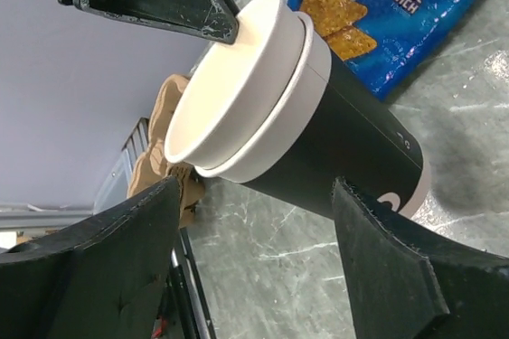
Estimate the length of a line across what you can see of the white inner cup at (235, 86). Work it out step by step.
Real size ≈ 7.4 cm
Edge pixels: (186, 161), (288, 8)
Size in pixels = √((288 − 186)² + (161 − 8)²) = 184 px
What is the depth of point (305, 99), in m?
0.14
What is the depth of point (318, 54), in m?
0.14
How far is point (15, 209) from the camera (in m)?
0.68
